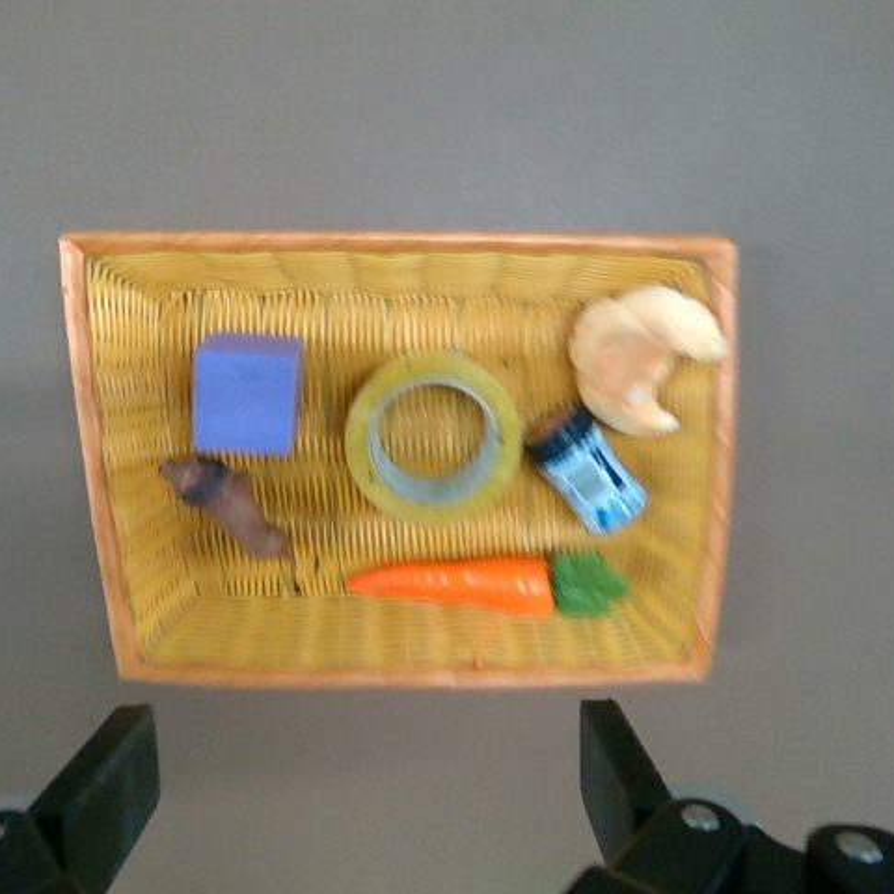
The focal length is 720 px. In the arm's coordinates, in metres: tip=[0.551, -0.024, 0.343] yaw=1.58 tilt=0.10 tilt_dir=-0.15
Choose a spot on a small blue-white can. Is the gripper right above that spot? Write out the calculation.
Small blue-white can: pixel (568, 446)
Going straight down, the gripper lands at: (405, 427)
Error right in the image ≈ 0.107 m
Error up in the image ≈ -0.007 m
Image right, in the arm's axes = (cos(yaw), sin(yaw)) = (cos(1.58), sin(1.58)) = (-0.009, 1.000)
Image up, in the arm's axes = (-sin(yaw), cos(yaw)) = (-1.000, -0.009)
Move = error right · image right + error up · image up = 0.107 · (-0.009, 1.000) + (-0.007) · (-1.000, -0.009) = (0.006, 0.107) m
New position = tip + move = (0.551, -0.024) + (0.006, 0.107) = (0.557, 0.083) m
Length of the move = √(0.006² + 0.107²) = 0.107 m
Lined up (within 0.02 m)? 0.107 ≥ 0.02, so no
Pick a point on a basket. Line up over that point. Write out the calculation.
Basket: pixel (200, 613)
Going straight down, the gripper lands at: (405, 427)
Error right in the image ≈ -0.147 m
Error up in the image ≈ -0.128 m
Image right, in the arm's axes = (cos(yaw), sin(yaw)) = (cos(1.58), sin(1.58)) = (-0.009, 1.000)
Image up, in the arm's axes = (-sin(yaw), cos(yaw)) = (-1.000, -0.009)
Move = error right · image right + error up · image up = -0.147 · (-0.009, 1.000) + (-0.128) · (-1.000, -0.009) = (0.129, -0.146) m
New position = tip + move = (0.551, -0.024) + (0.129, -0.146) = (0.680, -0.170) m
Length of the move = √(0.129² + (-0.146)²) = 0.195 m
Lined up before the move (within 0.02 m)? 0.195 ≥ 0.02, so no
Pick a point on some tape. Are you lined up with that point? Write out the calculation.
Tape: pixel (416, 498)
Going straight down, the gripper lands at: (405, 427)
Error right in the image ≈ 0.008 m
Error up in the image ≈ -0.041 m
Image right, in the arm's axes = (cos(yaw), sin(yaw)) = (cos(1.58), sin(1.58)) = (-0.009, 1.000)
Image up, in the arm's axes = (-sin(yaw), cos(yaw)) = (-1.000, -0.009)
Move = error right · image right + error up · image up = 0.008 · (-0.009, 1.000) + (-0.041) · (-1.000, -0.009) = (0.041, 0.008) m
New position = tip + move = (0.551, -0.024) + (0.041, 0.008) = (0.592, -0.016) m
Length of the move = √(0.041² + 0.008²) = 0.042 m
Lined up (within 0.02 m)? 0.042 ≥ 0.02, so no
